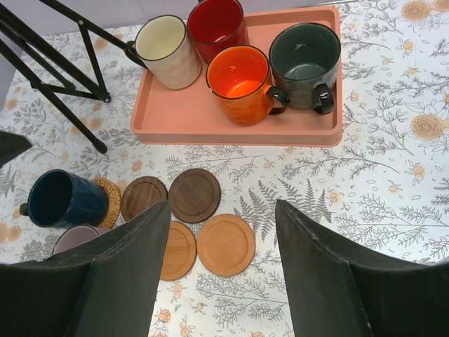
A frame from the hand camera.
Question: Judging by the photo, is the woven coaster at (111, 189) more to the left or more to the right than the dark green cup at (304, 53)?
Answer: left

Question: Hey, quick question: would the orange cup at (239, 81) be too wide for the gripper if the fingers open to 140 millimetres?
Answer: no

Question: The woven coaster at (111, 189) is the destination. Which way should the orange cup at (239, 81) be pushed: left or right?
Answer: left

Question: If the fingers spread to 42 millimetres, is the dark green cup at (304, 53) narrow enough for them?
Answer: no

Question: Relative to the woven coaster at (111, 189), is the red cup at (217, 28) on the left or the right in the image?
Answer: right

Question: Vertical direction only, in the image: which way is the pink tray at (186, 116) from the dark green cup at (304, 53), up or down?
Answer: down

